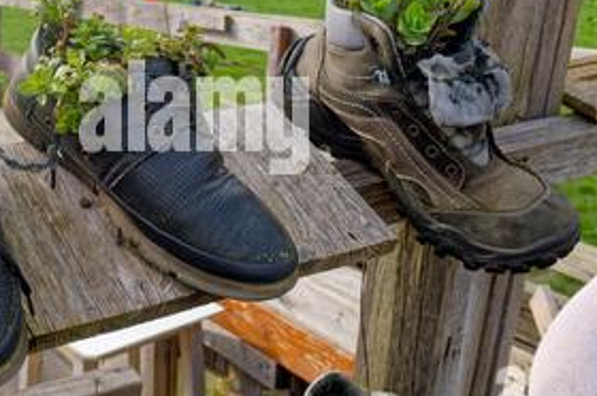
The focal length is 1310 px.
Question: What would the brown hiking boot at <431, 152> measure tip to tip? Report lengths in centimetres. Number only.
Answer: 31.3

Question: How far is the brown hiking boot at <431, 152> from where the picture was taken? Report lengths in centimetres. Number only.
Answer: 123.2

